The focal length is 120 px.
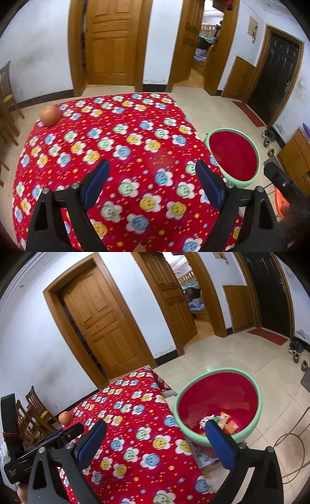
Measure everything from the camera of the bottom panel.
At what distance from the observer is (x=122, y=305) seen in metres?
1.17

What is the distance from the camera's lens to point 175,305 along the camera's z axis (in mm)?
1624

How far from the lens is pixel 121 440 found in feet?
0.87

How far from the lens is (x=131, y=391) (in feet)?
1.37

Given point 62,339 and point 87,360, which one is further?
point 87,360

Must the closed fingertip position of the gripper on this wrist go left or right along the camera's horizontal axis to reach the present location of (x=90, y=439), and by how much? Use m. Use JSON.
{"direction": "left", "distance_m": 0.051}

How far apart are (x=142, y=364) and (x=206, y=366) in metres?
1.00

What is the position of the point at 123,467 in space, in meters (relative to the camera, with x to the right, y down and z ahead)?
(-0.068, 0.170, 0.203)

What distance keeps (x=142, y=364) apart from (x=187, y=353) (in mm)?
721

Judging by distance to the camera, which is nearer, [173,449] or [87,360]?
[173,449]

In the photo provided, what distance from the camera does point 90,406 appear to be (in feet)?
1.53

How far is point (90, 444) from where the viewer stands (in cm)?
7.2

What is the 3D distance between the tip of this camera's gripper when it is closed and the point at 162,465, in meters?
0.12

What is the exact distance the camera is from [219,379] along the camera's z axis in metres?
0.35

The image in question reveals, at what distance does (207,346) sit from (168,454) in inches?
69.95

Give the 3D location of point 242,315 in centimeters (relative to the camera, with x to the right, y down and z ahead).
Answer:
(157.2, -128.6, 140.9)

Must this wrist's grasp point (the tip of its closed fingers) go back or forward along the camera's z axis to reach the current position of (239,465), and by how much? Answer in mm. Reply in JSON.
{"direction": "back", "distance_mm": 84}

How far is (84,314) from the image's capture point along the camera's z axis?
53.15 inches

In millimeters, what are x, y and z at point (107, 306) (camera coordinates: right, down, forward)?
(-680, -1143, 1313)

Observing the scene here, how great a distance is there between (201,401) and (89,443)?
15.77 inches

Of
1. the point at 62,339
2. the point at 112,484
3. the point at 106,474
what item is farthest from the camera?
the point at 62,339

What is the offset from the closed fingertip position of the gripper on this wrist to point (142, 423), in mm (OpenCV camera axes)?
(-34, 54, 153)

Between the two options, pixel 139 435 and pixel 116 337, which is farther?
pixel 116 337

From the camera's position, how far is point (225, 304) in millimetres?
1319

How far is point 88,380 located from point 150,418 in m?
1.68

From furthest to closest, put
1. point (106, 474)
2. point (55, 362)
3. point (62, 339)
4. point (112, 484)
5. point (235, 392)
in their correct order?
point (55, 362) → point (62, 339) → point (235, 392) → point (106, 474) → point (112, 484)

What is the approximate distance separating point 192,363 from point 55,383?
216.2 cm
